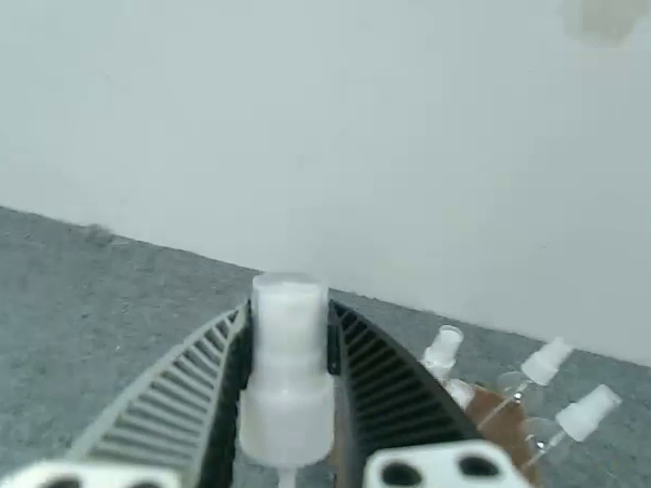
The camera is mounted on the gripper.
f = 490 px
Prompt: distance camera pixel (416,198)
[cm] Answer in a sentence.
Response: Along the camera's viewing axis, pixel (416,198) is 54.4 cm out.

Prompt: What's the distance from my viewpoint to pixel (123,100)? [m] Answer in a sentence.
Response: The camera sees pixel (123,100) at a depth of 0.500 m.

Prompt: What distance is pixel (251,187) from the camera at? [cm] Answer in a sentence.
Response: The distance between the lens and pixel (251,187) is 54.1 cm.

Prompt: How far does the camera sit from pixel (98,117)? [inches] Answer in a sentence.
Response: From the viewpoint of this photo, pixel (98,117) is 20.1 in away.

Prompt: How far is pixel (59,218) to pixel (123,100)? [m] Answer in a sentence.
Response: The estimated distance from pixel (123,100) to pixel (59,218) is 0.175 m.

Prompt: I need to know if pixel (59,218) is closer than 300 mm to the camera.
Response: no

